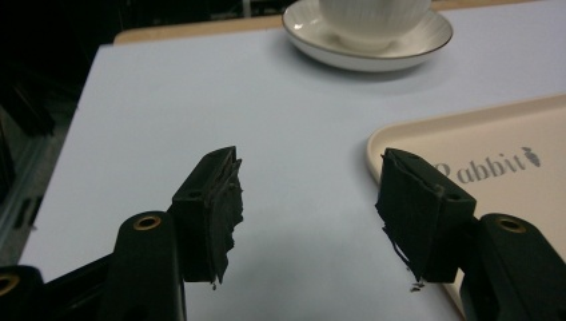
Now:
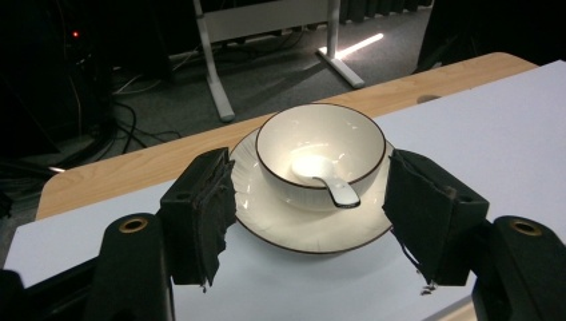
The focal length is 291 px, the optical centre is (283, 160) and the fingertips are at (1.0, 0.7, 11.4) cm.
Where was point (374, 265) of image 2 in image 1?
[423, 85]
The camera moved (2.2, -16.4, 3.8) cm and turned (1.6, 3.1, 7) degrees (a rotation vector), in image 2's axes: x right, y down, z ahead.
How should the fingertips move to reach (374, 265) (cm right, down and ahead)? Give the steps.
Match in image 1: (423, 85)
Lens distortion: small
Corrected for the turn = (423, 85) rotated by (-1.6, -3.1, -7) degrees = (394, 80)
Shift in y = 80 - 265 = -185 px
Pixels from centre = 80 - 160 = -80 px
Depth = (focal length * move down - pixels from centre * move ahead) / shift = (291 * (-16.4) - (-80) * 3.8) / (-185) = (-4772.4 - (-304)) / (-185) = -4468.4 / (-185) = 24.2 cm
Right of the camera = (x - centre x) * depth / focal length = (374 - 283) * 24.2 / 291 = 7.6 cm
Down from the camera = (y - centre y) * depth / focal length = (265 - 160) * 24.2 / 291 = 8.7 cm
From the fingertips = (right, down, depth) - fingertips = (7.6, 8.7, 24.2) - (1.0, 0.7, 11.4) = (6.6, 8.0, 12.8) cm
Is that point where the fingertips would close? no
